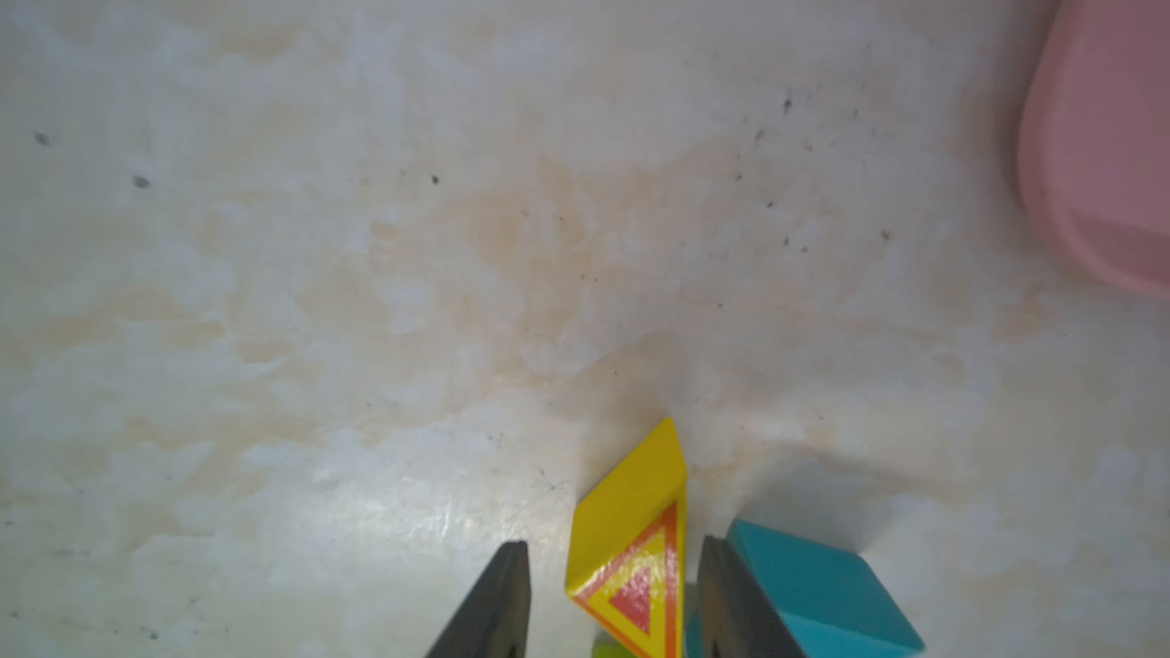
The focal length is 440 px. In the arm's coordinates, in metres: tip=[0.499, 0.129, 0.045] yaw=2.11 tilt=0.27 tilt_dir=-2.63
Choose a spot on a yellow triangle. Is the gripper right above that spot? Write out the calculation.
Yellow triangle: pixel (631, 495)
Spot straight below the gripper: (621, 532)
Error right in the image ≈ 0.002 m
Error up in the image ≈ 0.003 m
Image right, in the arm's axes = (cos(yaw), sin(yaw)) = (cos(2.11), sin(2.11)) = (-0.513, 0.858)
Image up, in the arm's axes = (-sin(yaw), cos(yaw)) = (-0.858, -0.513)
Move = error right · image right + error up · image up = 0.002 · (-0.513, 0.858) + 0.003 · (-0.858, -0.513) = (-0.004, 0.000) m
Goal = tip + move = (0.499, 0.129) + (-0.004, 0.000) = (0.495, 0.129) m
Length of the move = √((-0.004)² + 0.000²) = 0.004 m
Lined up (within 0.02 m)? 0.004 < 0.02, so yes
